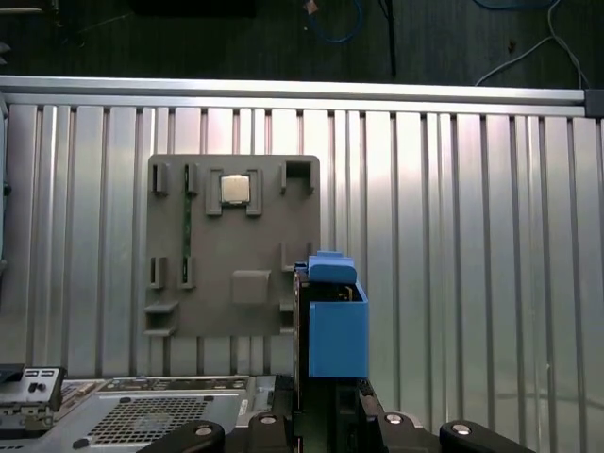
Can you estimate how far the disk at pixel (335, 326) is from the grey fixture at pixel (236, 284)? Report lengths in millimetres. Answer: I'd say 193 millimetres.
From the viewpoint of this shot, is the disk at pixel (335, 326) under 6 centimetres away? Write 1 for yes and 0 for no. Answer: 0
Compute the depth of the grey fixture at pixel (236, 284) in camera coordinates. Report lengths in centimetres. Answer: About 30.7 centimetres from the camera.
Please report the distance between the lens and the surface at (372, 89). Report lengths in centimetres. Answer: Roughly 47.1 centimetres from the viewpoint.
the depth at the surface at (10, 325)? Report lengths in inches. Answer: It's roughly 16.9 inches from the lens.
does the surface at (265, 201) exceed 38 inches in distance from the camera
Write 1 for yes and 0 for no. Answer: 0
